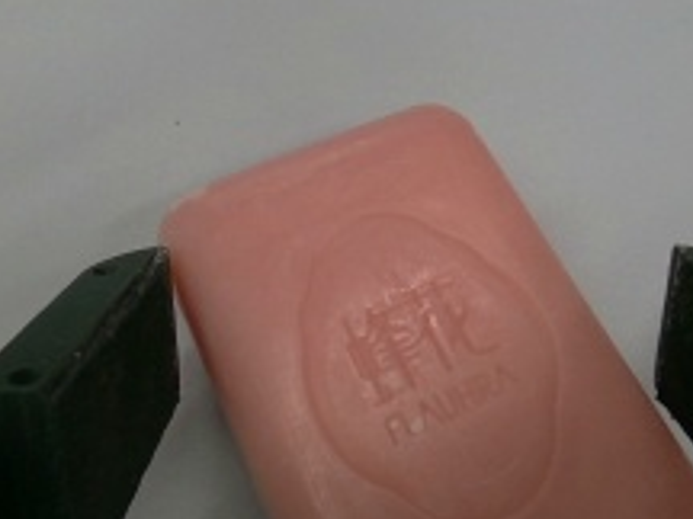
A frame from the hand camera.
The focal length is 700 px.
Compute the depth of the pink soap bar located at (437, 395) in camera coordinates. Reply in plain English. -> The camera sees the pink soap bar located at (437, 395) at a depth of 91 mm.
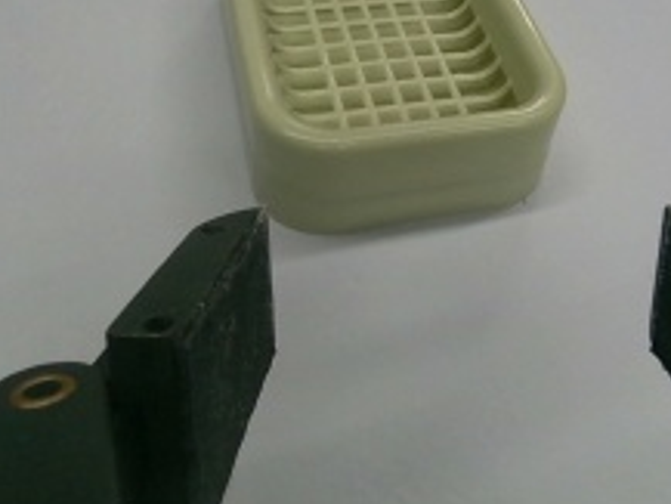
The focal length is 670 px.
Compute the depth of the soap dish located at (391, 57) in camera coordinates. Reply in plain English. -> The camera sees the soap dish located at (391, 57) at a depth of 209 mm.
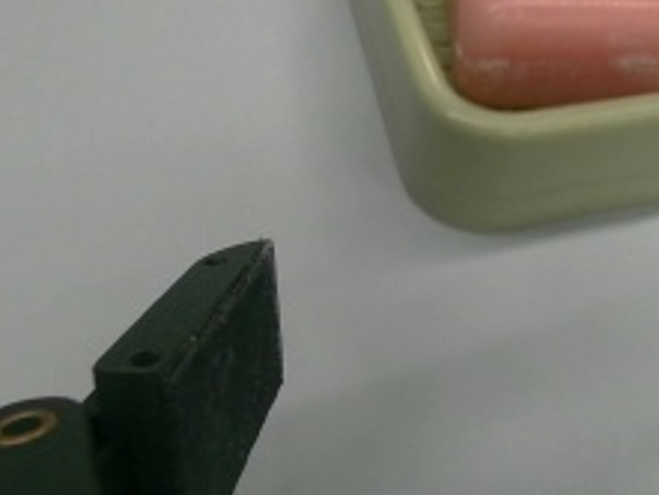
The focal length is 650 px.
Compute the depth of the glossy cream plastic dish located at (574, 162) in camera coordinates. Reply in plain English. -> The camera sees the glossy cream plastic dish located at (574, 162) at a depth of 138 mm.
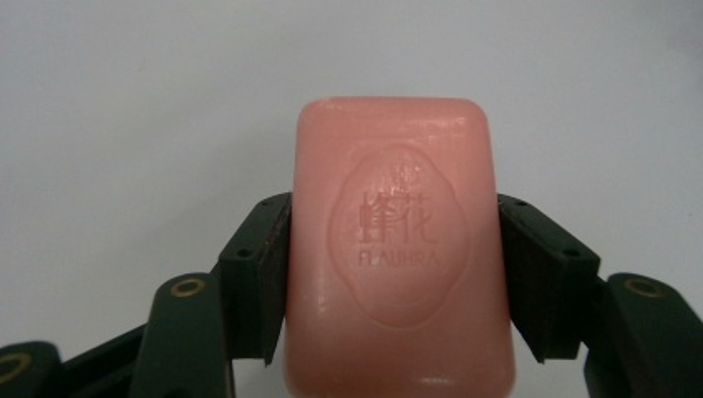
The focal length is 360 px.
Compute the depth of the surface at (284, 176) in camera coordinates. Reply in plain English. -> The camera sees the surface at (284, 176) at a depth of 153 mm.
